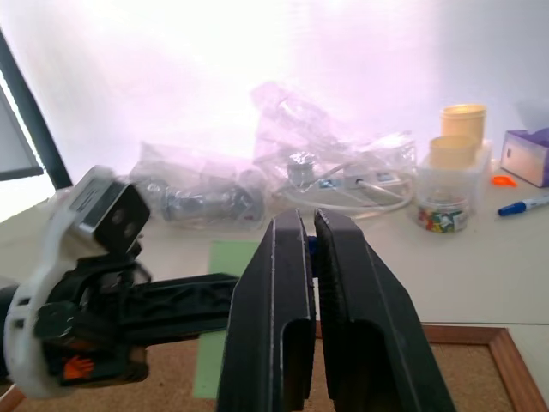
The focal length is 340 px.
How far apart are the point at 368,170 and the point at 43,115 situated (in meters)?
0.844

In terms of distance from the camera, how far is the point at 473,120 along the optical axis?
0.438 m

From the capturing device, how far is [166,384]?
0.265 metres

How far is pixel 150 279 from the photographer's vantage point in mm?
191

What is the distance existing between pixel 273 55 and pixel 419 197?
43.1cm

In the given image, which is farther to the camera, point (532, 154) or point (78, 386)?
point (532, 154)

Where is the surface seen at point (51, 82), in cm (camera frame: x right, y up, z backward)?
(-53.2, 29.8, -81.0)

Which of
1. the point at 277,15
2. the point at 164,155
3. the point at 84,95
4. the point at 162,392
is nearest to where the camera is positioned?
the point at 162,392

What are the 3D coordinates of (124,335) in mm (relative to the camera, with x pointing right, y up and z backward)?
(-69, -62, -159)

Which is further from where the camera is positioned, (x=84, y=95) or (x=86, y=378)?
(x=84, y=95)

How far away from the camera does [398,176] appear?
0.451 meters

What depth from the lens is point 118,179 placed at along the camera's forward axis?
7.48 inches

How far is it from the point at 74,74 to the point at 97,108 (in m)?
0.089

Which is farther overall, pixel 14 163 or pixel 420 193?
pixel 14 163

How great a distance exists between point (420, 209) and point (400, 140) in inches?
3.84

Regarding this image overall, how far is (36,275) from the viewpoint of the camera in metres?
0.155

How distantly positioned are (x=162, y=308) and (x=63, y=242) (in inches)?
2.41

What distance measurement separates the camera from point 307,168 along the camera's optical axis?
472 millimetres

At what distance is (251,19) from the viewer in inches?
25.85

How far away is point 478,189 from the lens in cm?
40.6

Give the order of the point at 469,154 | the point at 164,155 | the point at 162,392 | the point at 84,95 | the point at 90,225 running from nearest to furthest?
1. the point at 90,225
2. the point at 162,392
3. the point at 469,154
4. the point at 164,155
5. the point at 84,95

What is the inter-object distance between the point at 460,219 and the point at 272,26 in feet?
1.647

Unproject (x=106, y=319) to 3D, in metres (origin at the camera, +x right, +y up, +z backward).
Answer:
(-0.077, -0.054, -0.158)
